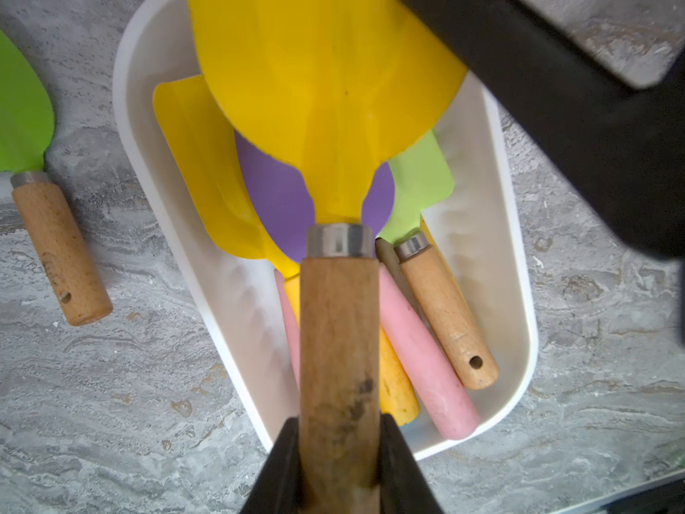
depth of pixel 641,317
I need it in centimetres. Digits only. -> 24.6
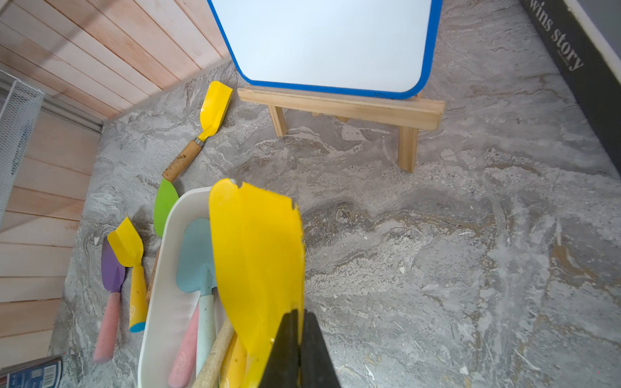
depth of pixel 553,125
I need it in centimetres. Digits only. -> 22.1
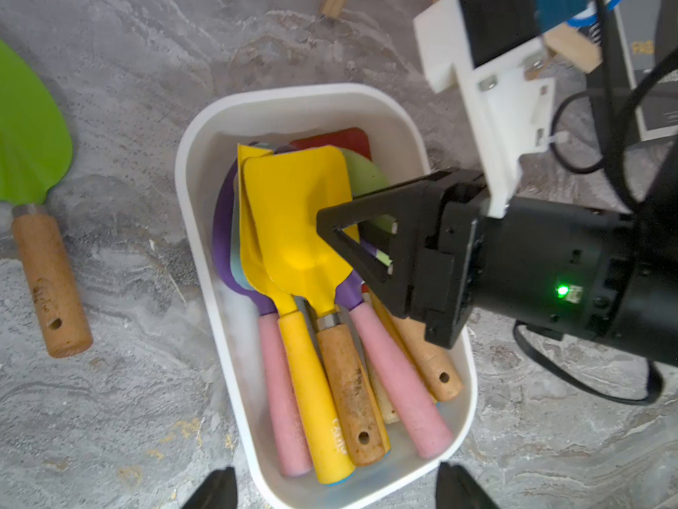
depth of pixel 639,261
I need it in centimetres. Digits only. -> 13.0
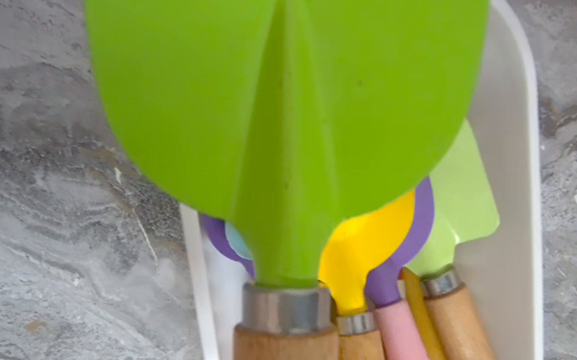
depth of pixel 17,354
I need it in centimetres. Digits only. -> 18.0
